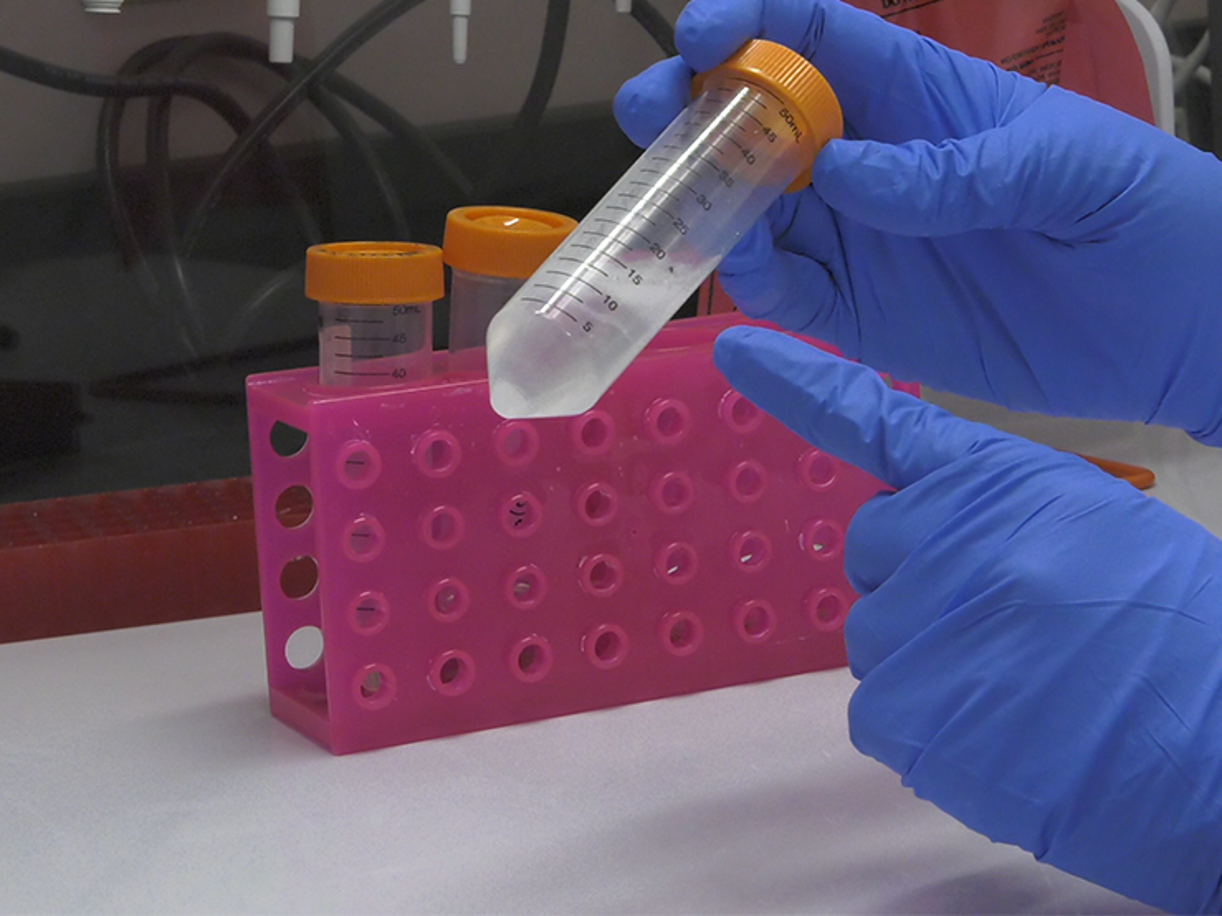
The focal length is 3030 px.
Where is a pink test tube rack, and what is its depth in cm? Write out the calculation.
Location: (538, 548)
Edges: (262, 566), (877, 490)
Apparent size = √((877 − 262)² + (566 − 490)²) = 620 px
Actual size ≈ 17.2 cm
Depth = focal length × actual size ÷ apparent size = 3030 × 17.2 ÷ 620 = 84.1 cm
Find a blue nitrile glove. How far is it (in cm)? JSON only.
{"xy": [1035, 240], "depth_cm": 85.3}
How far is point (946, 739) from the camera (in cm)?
72.7
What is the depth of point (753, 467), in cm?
86.0
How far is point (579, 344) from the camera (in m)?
0.72
